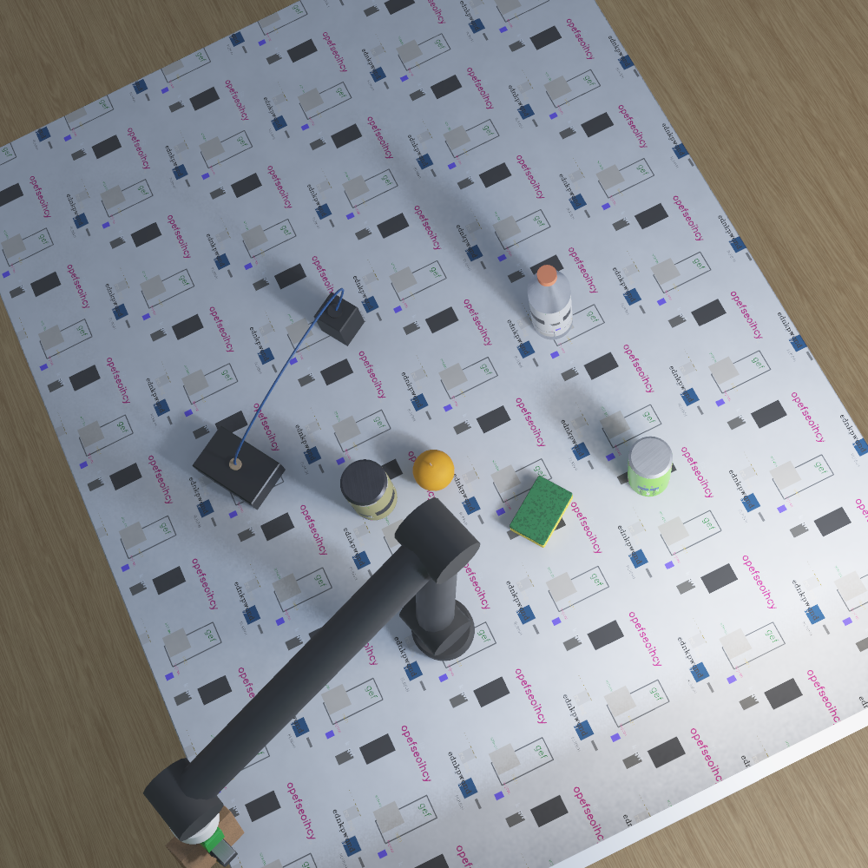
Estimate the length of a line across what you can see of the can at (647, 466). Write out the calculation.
Actual size ≈ 6.4 cm
Edge pixels: (627, 466), (671, 466)
Size in pixels = 671 − 627 = 44 px
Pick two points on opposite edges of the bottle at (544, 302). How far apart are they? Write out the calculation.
Actual size ≈ 6.4 cm
Edge pixels: (529, 304), (571, 299)
Size in pixels = √((571 − 529)² + (304 − 299)²) = 42 px
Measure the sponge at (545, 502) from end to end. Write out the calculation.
Actual size ≈ 9.7 cm
Edge pixels: (526, 538), (556, 484)
Size in pixels = √((556 − 526)² + (538 − 484)²) = 62 px
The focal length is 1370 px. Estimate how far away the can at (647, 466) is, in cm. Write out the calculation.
Depth = focal length × actual size / size in pixels = 1370 × 6.4 / 44 = 199.3 cm
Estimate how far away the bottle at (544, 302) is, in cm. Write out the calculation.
Depth = focal length × actual size / size in pixels = 1370 × 6.4 / 42 = 208.8 cm
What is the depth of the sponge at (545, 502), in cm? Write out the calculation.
Depth = focal length × actual size / size in pixels = 1370 × 9.7 / 62 = 214.3 cm
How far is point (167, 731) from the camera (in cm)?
295.9
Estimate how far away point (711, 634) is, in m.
2.092
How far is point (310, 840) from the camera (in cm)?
208.1
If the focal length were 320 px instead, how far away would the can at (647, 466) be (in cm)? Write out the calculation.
Depth = focal length × actual size / size in pixels = 320 × 6.4 / 44 = 46.5 cm
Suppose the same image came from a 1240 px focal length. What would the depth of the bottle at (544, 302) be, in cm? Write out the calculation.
Depth = focal length × actual size / size in pixels = 1240 × 6.4 / 42 = 189.0 cm
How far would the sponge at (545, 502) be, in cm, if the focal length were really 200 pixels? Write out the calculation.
Depth = focal length × actual size / size in pixels = 200 × 9.7 / 62 = 31.3 cm
